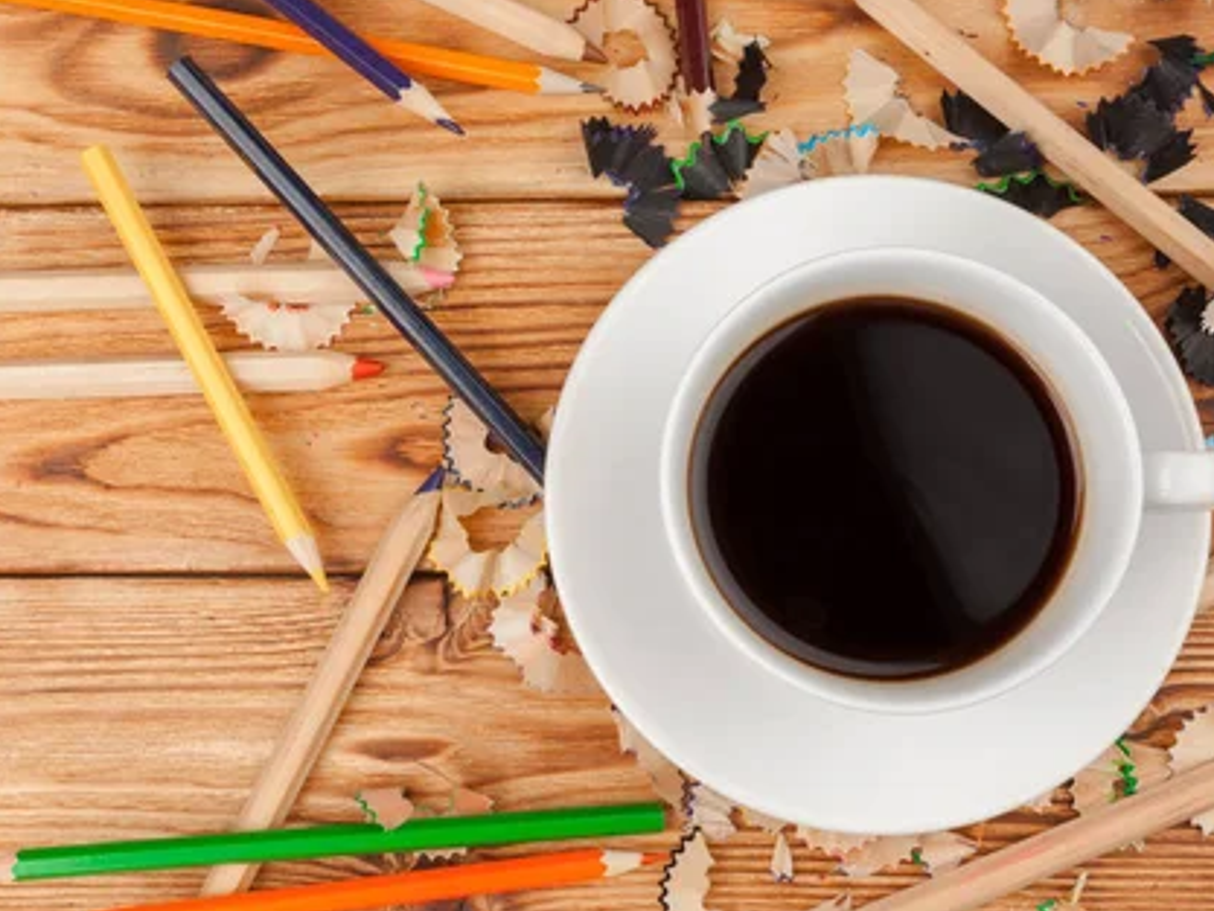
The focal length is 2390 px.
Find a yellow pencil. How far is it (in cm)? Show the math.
Position in the image: (205, 362)
Endpoints: (94, 146), (327, 589)
Size in pixels = √((327 − 94)² + (589 − 146)²) = 501 px
Real size ≈ 12.5 cm
Distance from the camera = focal length × real size ÷ size in pixels = 2390 × 12.5 ÷ 501 = 59.6 cm
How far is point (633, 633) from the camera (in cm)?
55.7
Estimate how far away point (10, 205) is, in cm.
61.2
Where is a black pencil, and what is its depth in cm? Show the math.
Position in the image: (359, 263)
Endpoints: (176, 62), (540, 481)
Size in pixels = √((540 − 176)² + (481 − 62)²) = 555 px
Real size ≈ 13.7 cm
Distance from the camera = focal length × real size ÷ size in pixels = 2390 × 13.7 ÷ 555 = 59.0 cm
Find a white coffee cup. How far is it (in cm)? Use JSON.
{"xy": [1075, 400], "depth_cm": 52.0}
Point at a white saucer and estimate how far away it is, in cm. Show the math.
Position in the image: (740, 691)
Endpoints: (676, 243), (1008, 807)
Size in pixels = √((1008 − 676)² + (807 − 243)²) = 654 px
Real size ≈ 15.2 cm
Distance from the camera = focal length × real size ÷ size in pixels = 2390 × 15.2 ÷ 654 = 55.5 cm
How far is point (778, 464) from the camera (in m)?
0.546
